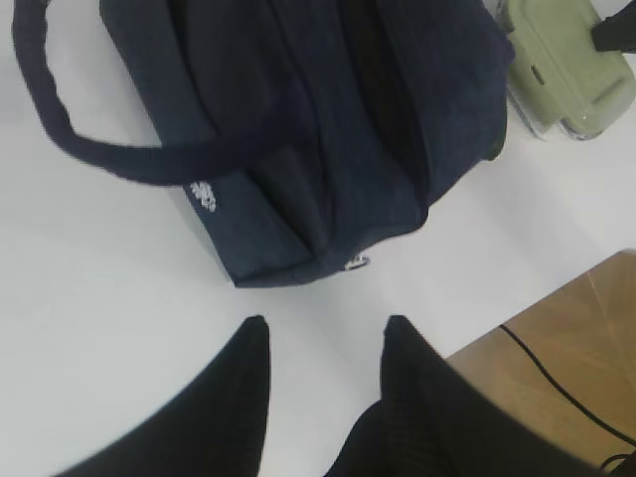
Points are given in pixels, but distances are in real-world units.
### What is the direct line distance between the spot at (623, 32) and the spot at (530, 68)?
Around 8.1 centimetres, point to point.

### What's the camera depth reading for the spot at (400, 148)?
Its depth is about 21.0 centimetres.

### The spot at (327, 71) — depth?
Around 19.4 centimetres.

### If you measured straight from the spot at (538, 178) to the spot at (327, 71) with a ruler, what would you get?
It comes to 34.6 centimetres.

